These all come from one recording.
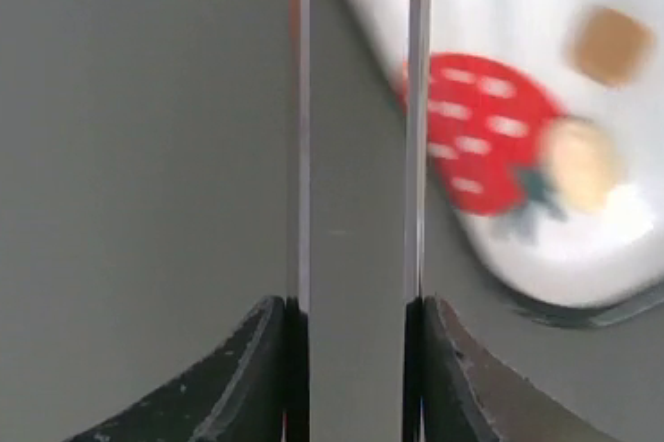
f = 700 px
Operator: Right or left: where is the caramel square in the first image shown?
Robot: Right
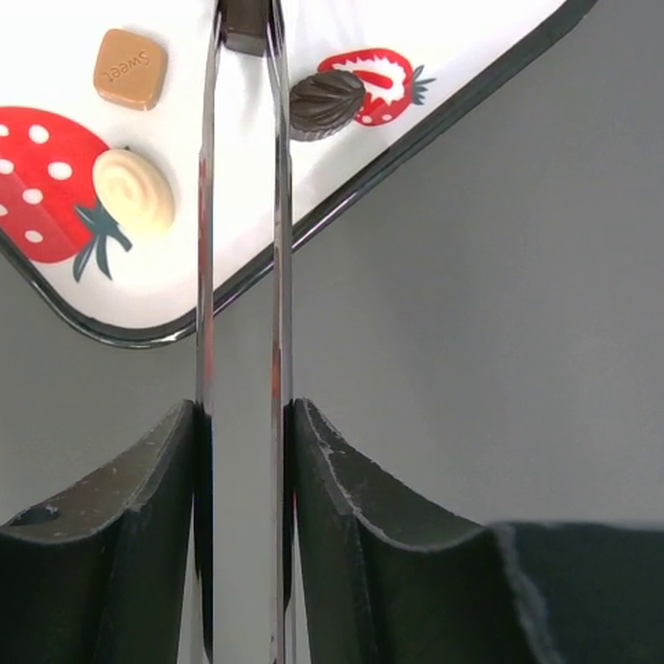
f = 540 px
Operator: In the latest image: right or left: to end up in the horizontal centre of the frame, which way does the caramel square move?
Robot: Right
